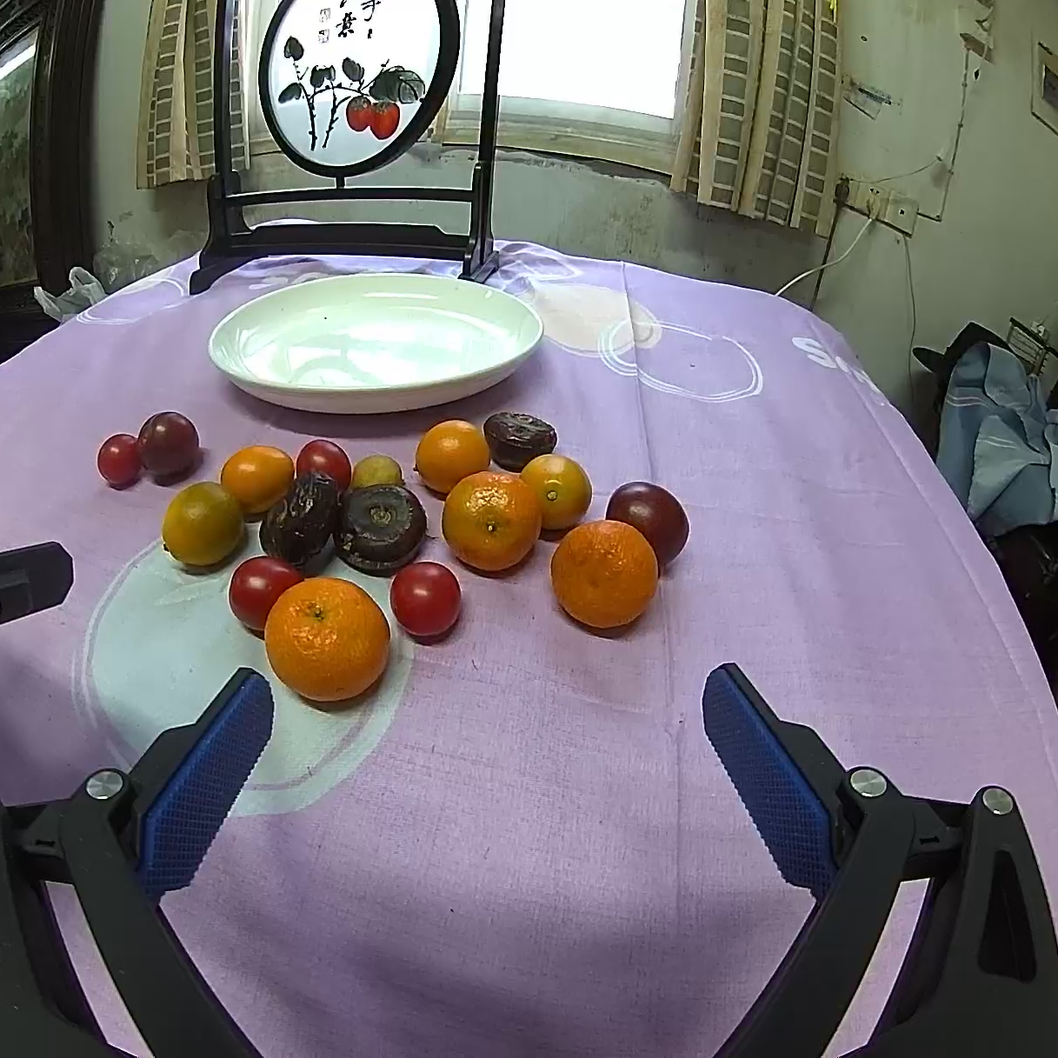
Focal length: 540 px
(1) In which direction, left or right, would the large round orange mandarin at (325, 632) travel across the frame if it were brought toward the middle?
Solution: Right
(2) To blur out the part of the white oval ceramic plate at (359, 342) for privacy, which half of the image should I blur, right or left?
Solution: Left
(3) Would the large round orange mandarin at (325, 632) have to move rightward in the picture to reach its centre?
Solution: Yes
